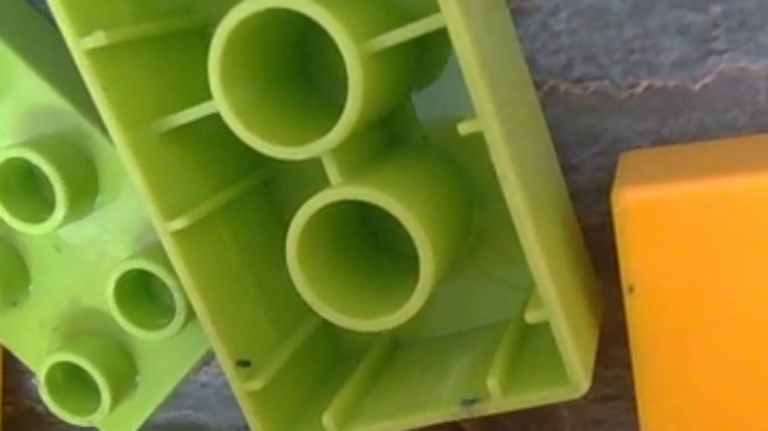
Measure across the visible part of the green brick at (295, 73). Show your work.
True size ≈ 3.4 cm
Opposite edges: (112, 134), (505, 5)
Size in the image = √((505 − 112)² + (134 − 5)²) = 414 px
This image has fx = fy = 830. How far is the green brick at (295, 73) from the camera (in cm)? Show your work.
Depth = focal length × true size ÷ size in the image = 830 × 3.4 ÷ 414 = 6.8 cm
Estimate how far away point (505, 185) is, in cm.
6.3
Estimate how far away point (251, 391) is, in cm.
7.7
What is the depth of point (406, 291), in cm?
7.7
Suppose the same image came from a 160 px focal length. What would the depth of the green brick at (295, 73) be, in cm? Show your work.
Depth = focal length × true size ÷ size in the image = 160 × 3.4 ÷ 414 = 1.3 cm
